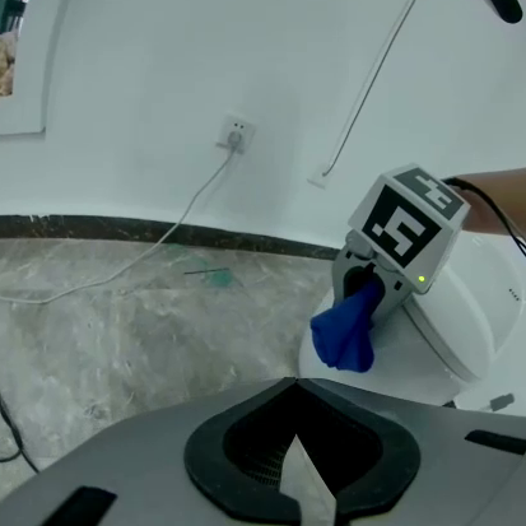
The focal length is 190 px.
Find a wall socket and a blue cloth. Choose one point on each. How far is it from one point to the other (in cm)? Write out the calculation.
Wall socket: at (233, 124), depth ≈ 41.1 cm
Blue cloth: at (341, 339), depth ≈ 23.0 cm
Difference in the image plane ≈ 53.9 cm
Depth difference = 41.1 − 23.0 = 18.1 cm
Total distance = √(difference in the image plane² + depth difference²) = √(53.9² + 18.1²) = 56.9 cm
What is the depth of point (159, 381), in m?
0.36
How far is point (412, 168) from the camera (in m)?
0.13
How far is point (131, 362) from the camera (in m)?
0.35
